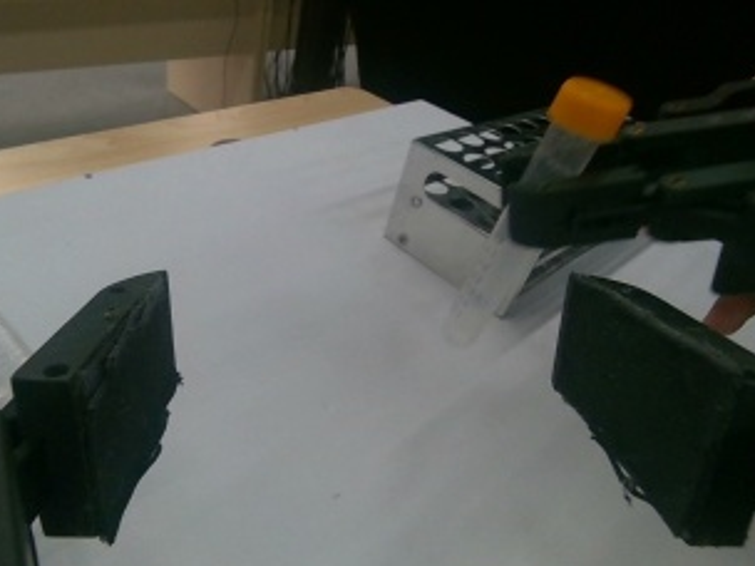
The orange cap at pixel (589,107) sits 15.7 centimeters from the camera.
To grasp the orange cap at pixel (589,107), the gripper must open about 2.0 centimeters.
